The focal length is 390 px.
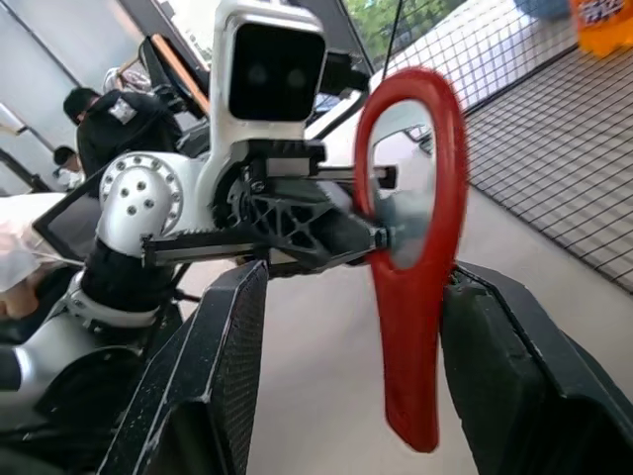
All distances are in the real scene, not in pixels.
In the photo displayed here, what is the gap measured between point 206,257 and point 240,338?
99mm

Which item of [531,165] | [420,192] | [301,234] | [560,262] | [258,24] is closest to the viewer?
[420,192]

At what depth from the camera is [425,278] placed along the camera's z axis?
82mm

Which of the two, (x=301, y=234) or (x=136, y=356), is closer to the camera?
(x=301, y=234)

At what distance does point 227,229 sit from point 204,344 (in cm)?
11.2

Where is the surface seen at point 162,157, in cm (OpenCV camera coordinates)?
(-9.5, -5.0, 24.6)

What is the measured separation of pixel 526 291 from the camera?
77mm

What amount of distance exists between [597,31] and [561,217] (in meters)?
0.21

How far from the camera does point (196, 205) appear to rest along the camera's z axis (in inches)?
7.78

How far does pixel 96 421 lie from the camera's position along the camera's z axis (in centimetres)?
27.9

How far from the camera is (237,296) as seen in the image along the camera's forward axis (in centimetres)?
7.7

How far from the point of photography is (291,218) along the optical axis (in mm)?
128

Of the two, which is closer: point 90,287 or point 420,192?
point 420,192

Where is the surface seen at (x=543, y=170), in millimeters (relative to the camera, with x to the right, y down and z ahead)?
(187, -54, 315)

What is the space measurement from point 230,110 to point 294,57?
36 millimetres

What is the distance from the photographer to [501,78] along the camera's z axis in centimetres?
44.2

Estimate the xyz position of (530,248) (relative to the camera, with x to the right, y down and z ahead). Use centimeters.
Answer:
(15.2, 0.8, 27.3)

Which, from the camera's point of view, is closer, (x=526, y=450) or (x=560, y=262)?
(x=526, y=450)

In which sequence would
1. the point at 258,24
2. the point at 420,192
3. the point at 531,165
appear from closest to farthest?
the point at 420,192 → the point at 258,24 → the point at 531,165

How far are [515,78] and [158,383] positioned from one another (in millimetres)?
485

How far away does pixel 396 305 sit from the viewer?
9.3 centimetres

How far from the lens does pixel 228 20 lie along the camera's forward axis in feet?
0.51

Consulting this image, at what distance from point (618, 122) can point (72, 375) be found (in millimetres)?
453
